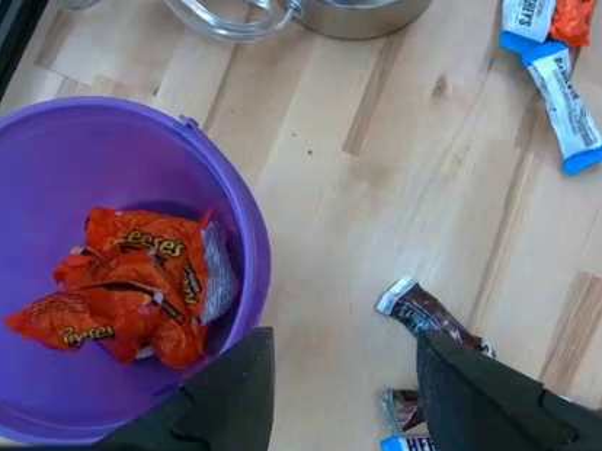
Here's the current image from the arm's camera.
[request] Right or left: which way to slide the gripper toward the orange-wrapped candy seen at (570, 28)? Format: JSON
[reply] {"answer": "right"}
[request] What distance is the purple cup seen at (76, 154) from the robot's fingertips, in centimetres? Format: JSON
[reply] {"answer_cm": 19.2}
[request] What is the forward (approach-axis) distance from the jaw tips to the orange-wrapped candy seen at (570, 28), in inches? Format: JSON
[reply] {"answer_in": 10.0}
